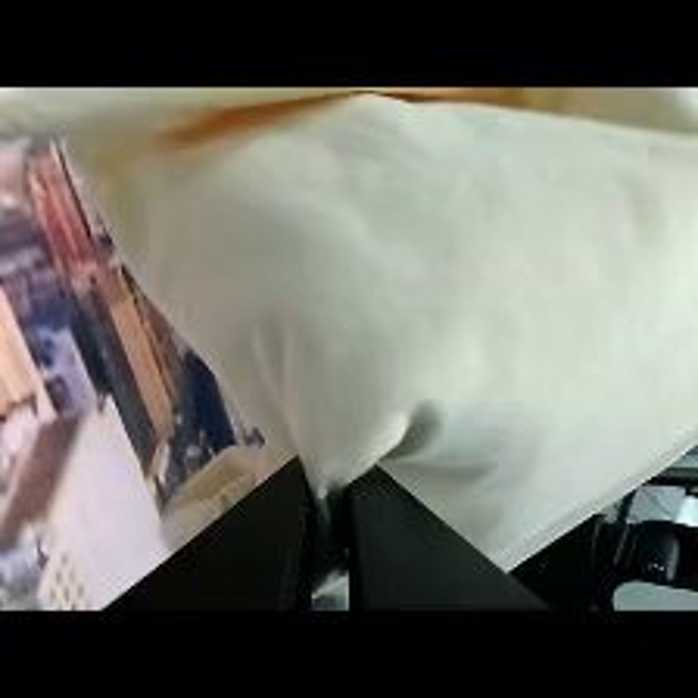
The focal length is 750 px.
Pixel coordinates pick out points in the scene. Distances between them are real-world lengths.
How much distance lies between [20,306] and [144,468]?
9.5cm

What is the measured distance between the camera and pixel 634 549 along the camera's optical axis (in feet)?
2.181

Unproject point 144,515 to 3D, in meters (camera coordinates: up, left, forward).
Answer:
(-0.069, 0.081, 0.334)

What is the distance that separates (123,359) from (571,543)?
0.506 meters

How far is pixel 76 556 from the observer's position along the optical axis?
0.992ft

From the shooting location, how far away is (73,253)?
29.9 cm

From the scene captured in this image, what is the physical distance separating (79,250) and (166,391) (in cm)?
8.0

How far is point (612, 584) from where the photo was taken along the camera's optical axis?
667 mm

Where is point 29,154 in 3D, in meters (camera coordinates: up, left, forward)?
(0.077, 0.111, 0.279)

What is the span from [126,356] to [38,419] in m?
0.052

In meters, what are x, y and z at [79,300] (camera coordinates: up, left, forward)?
(0.025, 0.100, 0.304)

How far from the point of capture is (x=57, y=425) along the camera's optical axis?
0.295 metres

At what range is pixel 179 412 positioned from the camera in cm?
35.6

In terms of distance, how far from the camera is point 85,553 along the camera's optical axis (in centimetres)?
30.6

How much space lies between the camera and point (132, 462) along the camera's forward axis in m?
0.330

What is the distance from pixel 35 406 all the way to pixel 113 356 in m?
0.044

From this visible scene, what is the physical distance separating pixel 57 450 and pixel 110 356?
46 mm

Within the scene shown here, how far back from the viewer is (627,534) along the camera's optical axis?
67.4 cm
